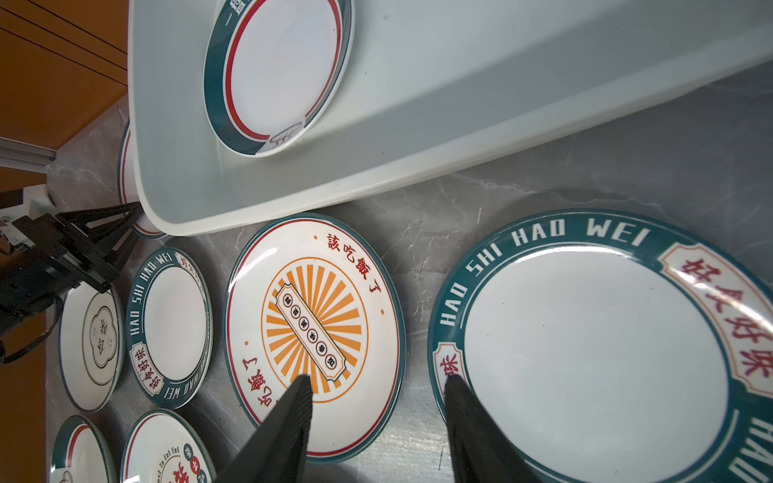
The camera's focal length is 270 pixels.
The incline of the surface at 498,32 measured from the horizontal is 1°.
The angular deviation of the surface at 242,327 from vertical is 59°.
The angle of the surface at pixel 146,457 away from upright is 66°.
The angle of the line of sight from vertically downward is 23°.
